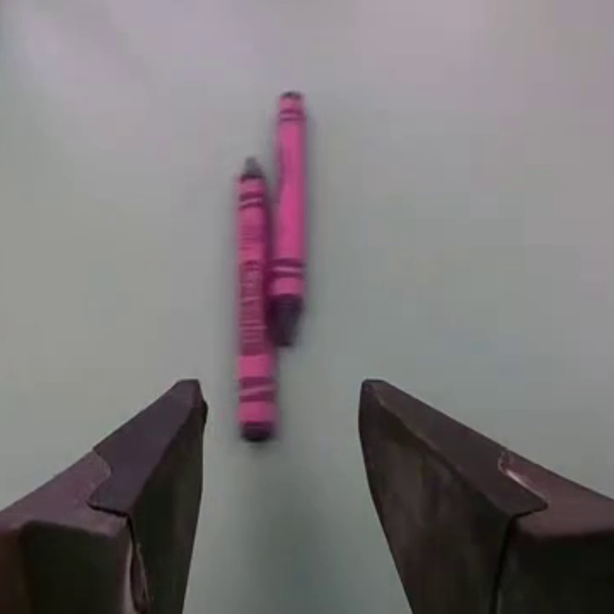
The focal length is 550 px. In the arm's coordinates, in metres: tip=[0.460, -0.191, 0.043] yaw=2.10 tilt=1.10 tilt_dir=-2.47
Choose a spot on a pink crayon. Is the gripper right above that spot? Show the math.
Pink crayon: pixel (253, 229)
Going straight down, the gripper lands at: (300, 460)
Offset right in the picture: about -0.006 m
Offset up in the picture: about 0.063 m
Picture right, in the arm's axes = (cos(yaw), sin(yaw)) = (cos(2.10), sin(2.10)) = (-0.505, 0.863)
Picture up, in the arm's axes = (-sin(yaw), cos(yaw)) = (-0.863, -0.505)
Move = offset right * picture right + offset up * picture up = -0.006 * (-0.505, 0.863) + 0.063 * (-0.863, -0.505) = (-0.051, -0.037) m
Target = tip + move = (0.460, -0.191) + (-0.051, -0.037) = (0.409, -0.228) m
Length of the move = sqrt((-0.051)^2 + (-0.037)^2) = 0.063 m
Lined up (within 0.02 m)? 0.063 >= 0.02, so no
